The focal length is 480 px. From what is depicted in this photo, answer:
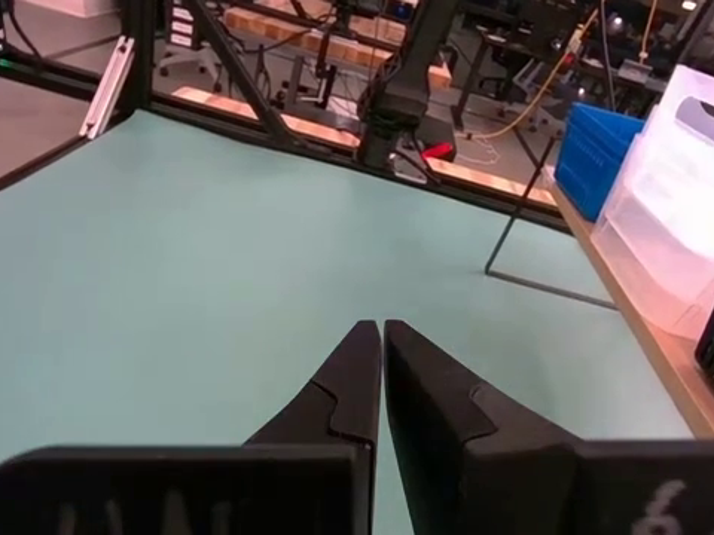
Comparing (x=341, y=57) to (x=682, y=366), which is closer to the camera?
(x=682, y=366)

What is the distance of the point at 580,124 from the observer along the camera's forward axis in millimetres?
439

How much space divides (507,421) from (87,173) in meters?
0.594

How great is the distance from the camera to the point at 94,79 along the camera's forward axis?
2.423 ft

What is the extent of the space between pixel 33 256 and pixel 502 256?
52.0 cm

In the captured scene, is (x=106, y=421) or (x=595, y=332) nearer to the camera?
(x=106, y=421)

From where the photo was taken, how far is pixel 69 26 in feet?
11.408

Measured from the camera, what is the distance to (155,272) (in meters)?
0.436

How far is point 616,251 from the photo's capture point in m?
0.351

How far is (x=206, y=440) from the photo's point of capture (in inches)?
12.41

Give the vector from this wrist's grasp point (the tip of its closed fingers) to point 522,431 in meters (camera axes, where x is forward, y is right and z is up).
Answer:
(-0.047, 0.013, -0.003)

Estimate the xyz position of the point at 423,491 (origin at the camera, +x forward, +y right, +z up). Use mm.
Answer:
(79, 11, -36)

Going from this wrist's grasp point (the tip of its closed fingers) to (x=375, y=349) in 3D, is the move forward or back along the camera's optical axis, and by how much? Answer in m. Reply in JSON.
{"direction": "back", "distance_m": 0.020}

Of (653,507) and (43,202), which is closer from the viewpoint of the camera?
(653,507)

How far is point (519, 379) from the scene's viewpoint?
0.445 m

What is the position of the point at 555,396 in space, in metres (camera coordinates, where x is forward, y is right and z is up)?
(0.441, 0.179, -0.116)

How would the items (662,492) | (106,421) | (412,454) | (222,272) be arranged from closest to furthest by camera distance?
(662,492)
(412,454)
(106,421)
(222,272)

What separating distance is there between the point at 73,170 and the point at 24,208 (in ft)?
0.315

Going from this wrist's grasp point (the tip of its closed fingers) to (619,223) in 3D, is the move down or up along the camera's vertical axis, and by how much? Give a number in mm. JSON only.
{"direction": "up", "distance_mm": 50}

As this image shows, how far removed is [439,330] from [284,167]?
0.347 m

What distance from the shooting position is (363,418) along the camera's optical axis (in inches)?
2.57

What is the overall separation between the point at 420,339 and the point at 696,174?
26.1 cm

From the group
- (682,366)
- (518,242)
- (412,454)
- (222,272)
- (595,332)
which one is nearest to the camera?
(412,454)

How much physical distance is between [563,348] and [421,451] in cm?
47.3

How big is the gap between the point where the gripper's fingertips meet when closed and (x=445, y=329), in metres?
0.381

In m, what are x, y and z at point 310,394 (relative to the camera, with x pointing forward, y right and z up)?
(0.072, -0.007, -0.019)

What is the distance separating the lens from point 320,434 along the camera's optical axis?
6.0cm
